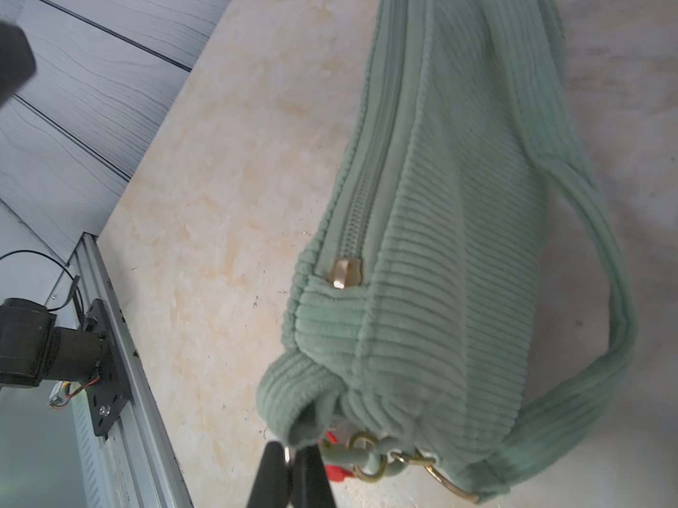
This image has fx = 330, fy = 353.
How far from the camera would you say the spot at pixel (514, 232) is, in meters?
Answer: Approx. 0.158m
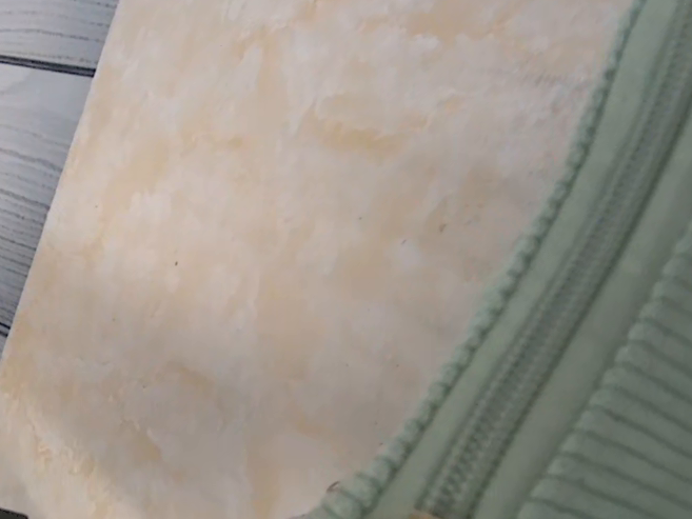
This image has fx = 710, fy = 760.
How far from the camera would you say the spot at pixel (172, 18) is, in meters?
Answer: Approx. 0.525m
